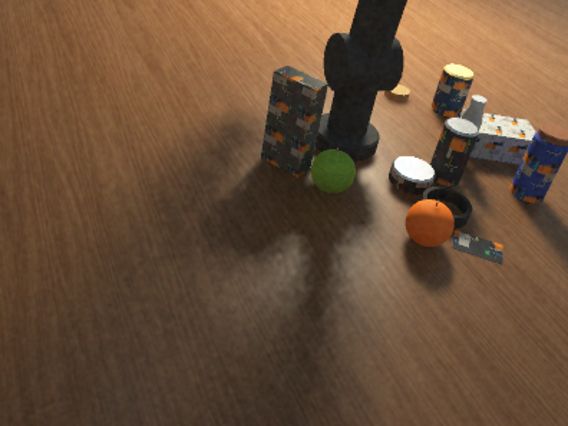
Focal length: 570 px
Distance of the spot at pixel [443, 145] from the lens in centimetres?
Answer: 103.4
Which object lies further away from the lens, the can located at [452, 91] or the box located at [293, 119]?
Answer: can
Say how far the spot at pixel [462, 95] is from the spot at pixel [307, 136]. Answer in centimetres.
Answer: 50.2
